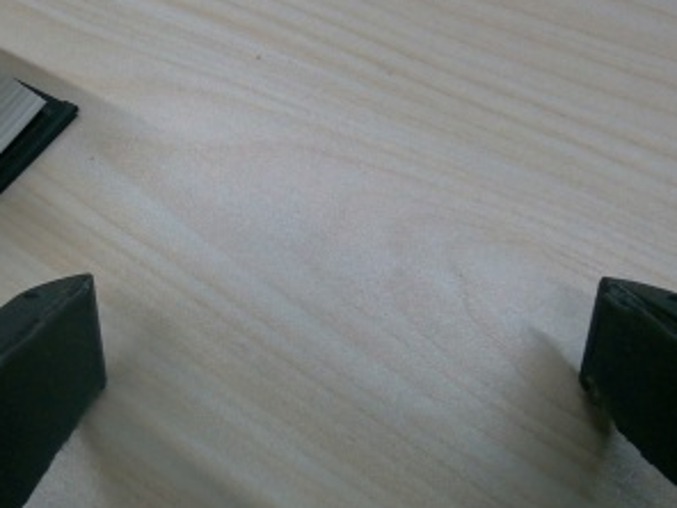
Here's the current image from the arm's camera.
How far into the scene is pixel (88, 28), counting from the camera?
(A) 0.050 m
(B) 0.135 m
(C) 0.082 m
(D) 0.031 m
(B) 0.135 m
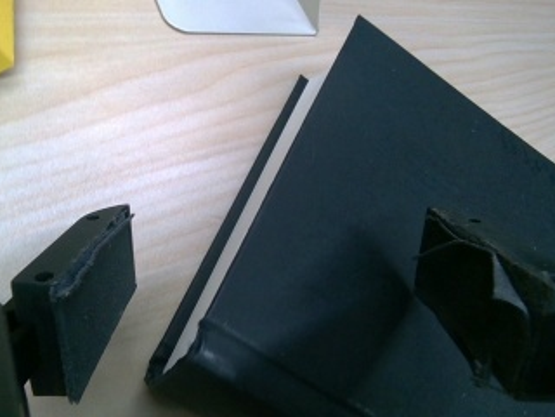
How far into the scene is pixel (394, 362), counting from the camera?
(A) 0.097 m
(B) 0.157 m
(A) 0.097 m
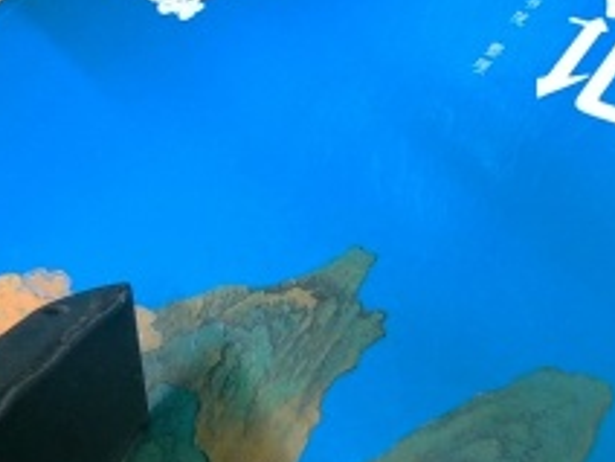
How far into the scene is pixel (184, 280), counting from the camera?
(A) 0.106 m
(B) 0.071 m
(A) 0.106 m
